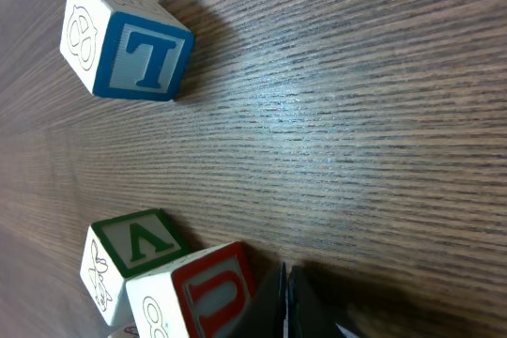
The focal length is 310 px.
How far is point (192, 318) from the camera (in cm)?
8.7
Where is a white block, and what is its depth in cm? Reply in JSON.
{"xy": [191, 296], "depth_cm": 8.8}
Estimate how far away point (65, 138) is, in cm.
19.6
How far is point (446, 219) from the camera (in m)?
0.070
